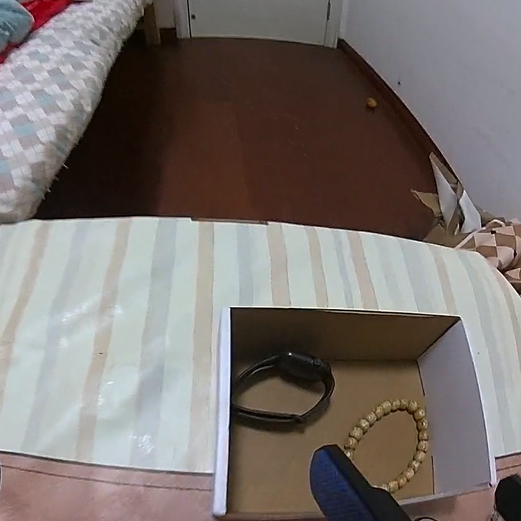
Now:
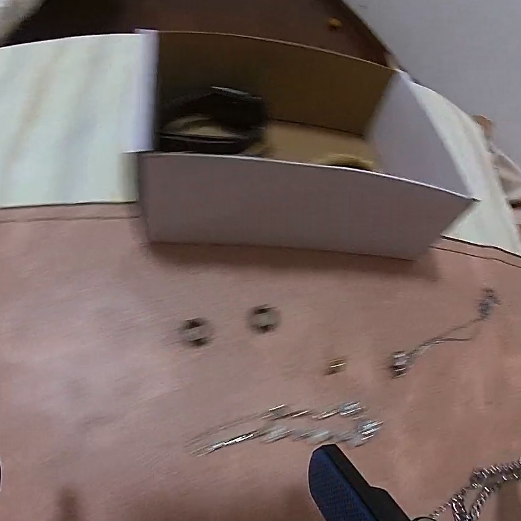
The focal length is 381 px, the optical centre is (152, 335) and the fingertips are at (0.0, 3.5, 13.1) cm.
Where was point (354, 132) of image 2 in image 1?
[409, 360]
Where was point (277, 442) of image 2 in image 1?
out of view
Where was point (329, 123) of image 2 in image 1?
[388, 356]
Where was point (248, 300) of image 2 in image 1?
out of view
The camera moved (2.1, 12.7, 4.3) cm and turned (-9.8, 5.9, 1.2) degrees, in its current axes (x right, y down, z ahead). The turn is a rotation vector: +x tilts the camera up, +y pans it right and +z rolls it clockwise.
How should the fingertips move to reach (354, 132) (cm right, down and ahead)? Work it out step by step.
In image 1: (409, 360)
Lens distortion: too large to triangulate
Depth by eye ≈ 23.2 cm
Right of the camera ≈ 15.5 cm
Down from the camera ≈ -15.6 cm
From the fingertips = (right, down, depth) - fingertips = (15.5, -15.6, 23.2) - (0.0, 3.5, 13.1) = (15.5, -19.1, 10.1) cm
Between the fingers? no
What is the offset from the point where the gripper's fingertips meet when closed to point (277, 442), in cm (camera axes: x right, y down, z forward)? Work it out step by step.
In image 1: out of view, so can't triangulate
Depth by eye ≈ 16.9 cm
Right of the camera ≈ 5.9 cm
Down from the camera ≈ 5.0 cm
From the fingertips = (right, down, depth) - fingertips = (5.9, 5.0, 16.9) - (0.0, 3.5, 13.1) = (5.9, 1.5, 3.8) cm
Between the fingers? no
